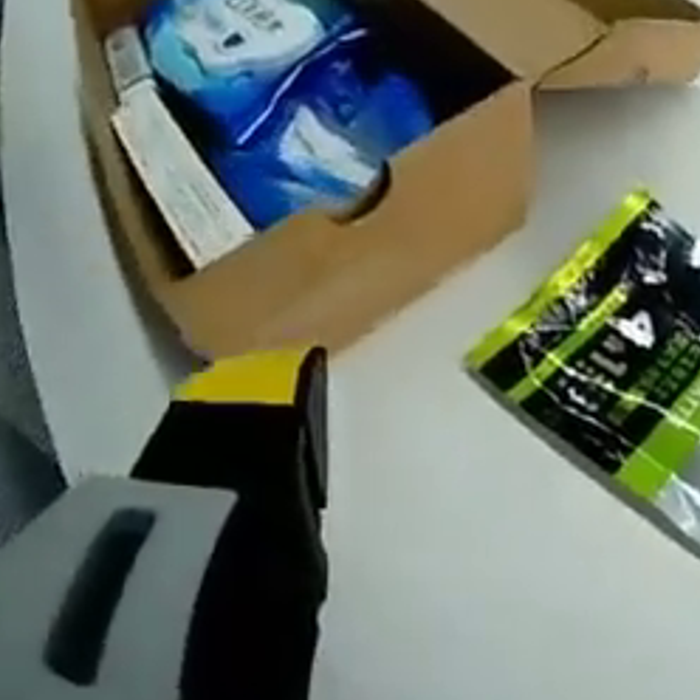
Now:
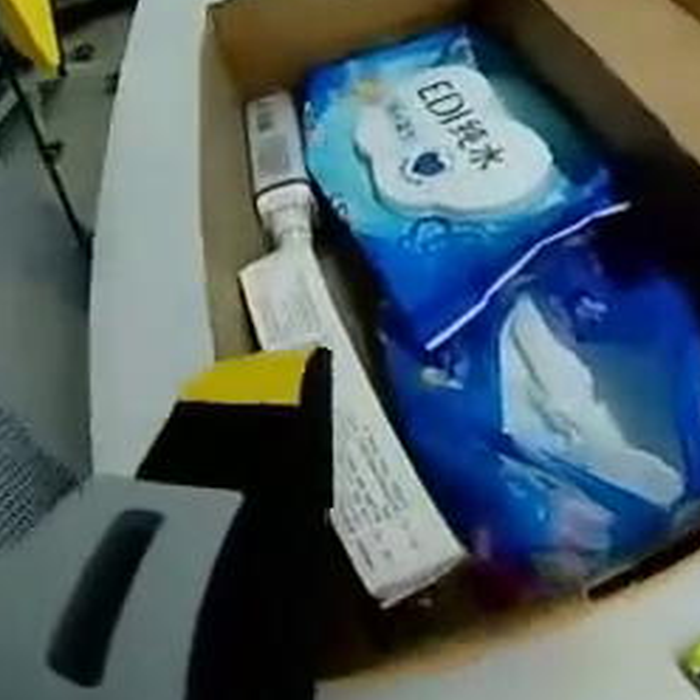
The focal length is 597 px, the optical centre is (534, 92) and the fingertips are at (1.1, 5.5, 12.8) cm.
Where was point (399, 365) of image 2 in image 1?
[220, 156]
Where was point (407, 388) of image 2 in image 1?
[226, 165]
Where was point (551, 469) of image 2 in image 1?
[316, 182]
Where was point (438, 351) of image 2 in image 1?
[245, 143]
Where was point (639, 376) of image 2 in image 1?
[379, 129]
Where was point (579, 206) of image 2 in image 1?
[330, 36]
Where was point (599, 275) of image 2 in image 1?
[352, 81]
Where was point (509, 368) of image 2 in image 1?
[291, 141]
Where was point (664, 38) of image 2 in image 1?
out of view
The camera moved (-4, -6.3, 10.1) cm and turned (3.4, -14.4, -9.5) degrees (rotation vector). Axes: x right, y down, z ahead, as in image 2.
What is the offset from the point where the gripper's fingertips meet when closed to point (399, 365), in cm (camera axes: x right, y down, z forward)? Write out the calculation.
Match in image 1: (220, 156)
Lens distortion: too large to triangulate
Depth by eye ≈ 17.9 cm
Right of the camera ≈ -4.4 cm
Down from the camera ≈ 9.0 cm
From the fingertips = (right, down, depth) - fingertips = (-4.4, 9.0, 17.9) - (1.1, 5.5, 12.8) = (-5.5, 3.5, 5.1) cm
Between the fingers? no
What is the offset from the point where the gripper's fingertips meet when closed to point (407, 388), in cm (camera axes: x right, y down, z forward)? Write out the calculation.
Match in image 1: (226, 165)
Lens distortion: too large to triangulate
Depth by eye ≈ 17.0 cm
Right of the camera ≈ -4.0 cm
Down from the camera ≈ 9.4 cm
From the fingertips = (right, down, depth) - fingertips = (-4.0, 9.4, 17.0) - (1.1, 5.5, 12.8) = (-5.1, 3.9, 4.2) cm
Between the fingers? no
